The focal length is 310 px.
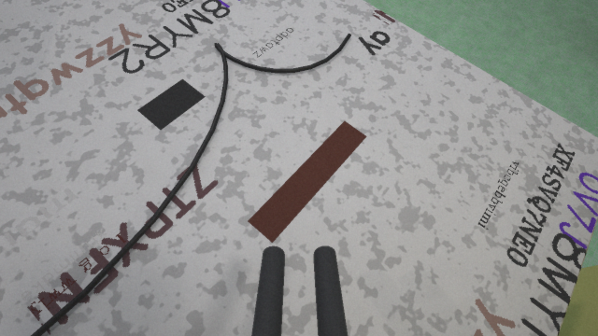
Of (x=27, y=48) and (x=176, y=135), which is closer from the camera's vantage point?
(x=176, y=135)

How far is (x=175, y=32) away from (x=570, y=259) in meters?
0.296

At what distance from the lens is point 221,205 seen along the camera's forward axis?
17.4 centimetres

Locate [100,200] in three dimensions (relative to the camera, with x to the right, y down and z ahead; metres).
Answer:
(-0.108, 0.017, 0.169)

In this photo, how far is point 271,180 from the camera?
0.184 metres

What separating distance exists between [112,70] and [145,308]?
0.511ft

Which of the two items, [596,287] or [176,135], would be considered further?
[596,287]

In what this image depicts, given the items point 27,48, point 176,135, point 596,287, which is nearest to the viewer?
point 176,135

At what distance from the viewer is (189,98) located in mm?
205

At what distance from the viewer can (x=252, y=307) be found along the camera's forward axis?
5.99 inches

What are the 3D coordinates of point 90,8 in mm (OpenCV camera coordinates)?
(-157, -120, 235)

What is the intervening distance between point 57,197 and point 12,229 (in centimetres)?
2.4

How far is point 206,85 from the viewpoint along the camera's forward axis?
0.212 metres

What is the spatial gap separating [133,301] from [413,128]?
0.191 metres

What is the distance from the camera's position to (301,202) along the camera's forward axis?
0.589ft

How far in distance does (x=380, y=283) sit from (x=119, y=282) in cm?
13.1

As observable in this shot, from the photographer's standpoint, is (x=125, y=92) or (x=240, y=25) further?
(x=240, y=25)

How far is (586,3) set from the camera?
165.3 cm

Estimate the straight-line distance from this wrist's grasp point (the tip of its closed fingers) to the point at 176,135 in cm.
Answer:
11.6

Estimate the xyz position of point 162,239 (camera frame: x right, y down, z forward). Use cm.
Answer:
(-7.1, 3.7, 16.3)

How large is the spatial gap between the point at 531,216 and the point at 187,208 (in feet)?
0.666

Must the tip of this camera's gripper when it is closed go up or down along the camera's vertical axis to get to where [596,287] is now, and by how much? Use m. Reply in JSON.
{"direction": "down", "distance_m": 0.078}

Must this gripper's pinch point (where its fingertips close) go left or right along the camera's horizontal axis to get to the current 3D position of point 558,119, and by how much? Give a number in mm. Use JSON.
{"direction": "right", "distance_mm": 189}

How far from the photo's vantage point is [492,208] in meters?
0.189

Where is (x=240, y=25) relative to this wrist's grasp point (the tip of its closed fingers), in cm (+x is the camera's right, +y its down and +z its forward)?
(-4.5, -14.5, 11.8)

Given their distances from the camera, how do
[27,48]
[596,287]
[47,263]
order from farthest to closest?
[596,287] > [27,48] > [47,263]

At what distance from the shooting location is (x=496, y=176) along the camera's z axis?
7.86 inches
